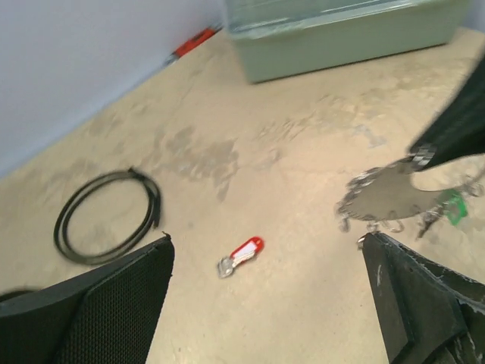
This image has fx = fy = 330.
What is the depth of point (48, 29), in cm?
52.4
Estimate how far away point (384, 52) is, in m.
0.60
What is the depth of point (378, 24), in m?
0.54
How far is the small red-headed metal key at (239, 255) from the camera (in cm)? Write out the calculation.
Physical size ≈ 6.8 cm
Endpoints: (218, 272), (261, 239)
Size in the image = √((261 - 218)² + (272 - 239)²) = 54 px
Depth = focal length · physical size / size in the image = 330 · 6.8 / 54 = 41.6 cm
